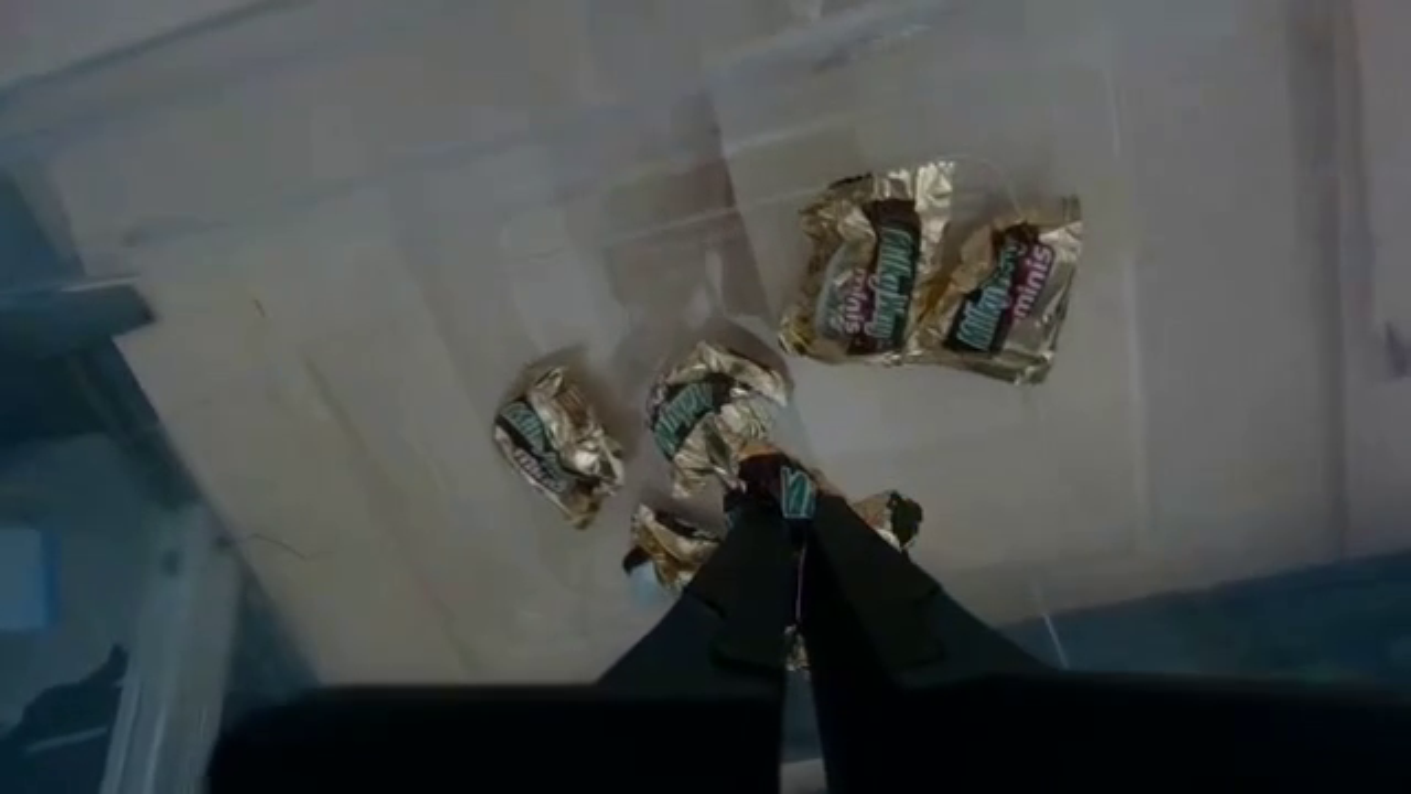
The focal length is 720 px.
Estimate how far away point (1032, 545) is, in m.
0.211
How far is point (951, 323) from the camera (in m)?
0.174
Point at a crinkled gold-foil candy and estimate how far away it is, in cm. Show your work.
Position in the image: (561, 451)
Edge pixels: (521, 393), (601, 506)
Span in pixels = sqrt((601 - 521)^2 + (506 - 393)^2) = 138 px
True span: about 3.9 cm
Depth = focal length * true span / span in pixels = 720 * 3.9 / 138 = 20.3 cm
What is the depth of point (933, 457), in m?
0.204
